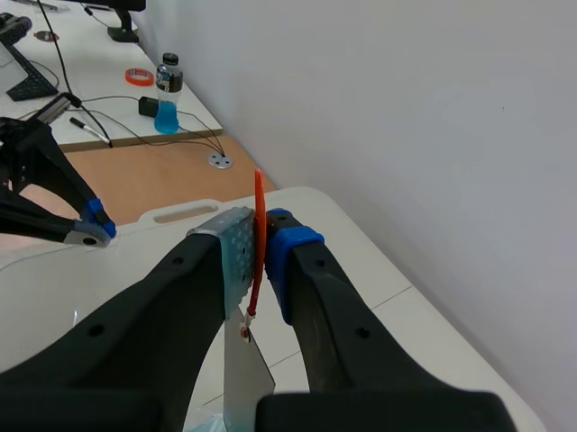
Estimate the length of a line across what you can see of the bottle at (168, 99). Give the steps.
Physical span ~ 22.8 cm
Edge pixels: (167, 133), (170, 53)
Span in pixels = sqrt((170 - 167)**2 + (133 - 53)**2) = 80 px
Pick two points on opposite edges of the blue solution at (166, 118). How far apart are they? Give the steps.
Physical span ~ 9.3 cm
Edge pixels: (166, 101), (166, 133)
Span in pixels = 133 - 101 = 32 px
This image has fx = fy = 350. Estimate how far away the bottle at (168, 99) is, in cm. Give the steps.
Depth = focal length * physical span / span in pixels = 350 * 22.8 / 80 = 99.8 cm
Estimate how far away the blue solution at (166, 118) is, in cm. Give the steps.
Depth = focal length * physical span / span in pixels = 350 * 9.3 / 32 = 101.7 cm
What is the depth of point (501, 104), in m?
0.519
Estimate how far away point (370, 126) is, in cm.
71.1
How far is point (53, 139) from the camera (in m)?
0.237
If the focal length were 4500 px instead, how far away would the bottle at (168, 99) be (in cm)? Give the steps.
Depth = focal length * physical span / span in pixels = 4500 * 22.8 / 80 = 1282.5 cm
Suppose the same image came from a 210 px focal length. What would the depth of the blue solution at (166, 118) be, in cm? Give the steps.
Depth = focal length * physical span / span in pixels = 210 * 9.3 / 32 = 61.0 cm
